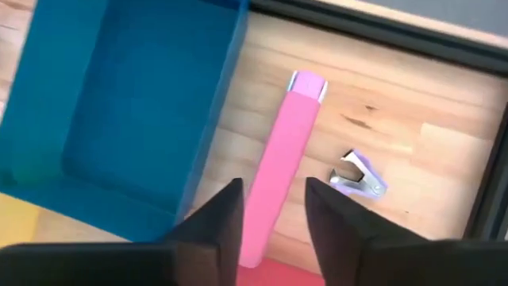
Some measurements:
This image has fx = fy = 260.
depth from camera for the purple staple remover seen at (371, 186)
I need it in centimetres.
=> About 26 cm.
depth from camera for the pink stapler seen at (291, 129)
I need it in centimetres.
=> About 23 cm.
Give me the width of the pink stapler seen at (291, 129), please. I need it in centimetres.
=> I'd put it at 3 cm.
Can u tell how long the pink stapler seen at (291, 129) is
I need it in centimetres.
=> Maybe 19 cm.
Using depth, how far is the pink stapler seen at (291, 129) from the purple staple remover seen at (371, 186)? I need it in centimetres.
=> They're about 10 cm apart.
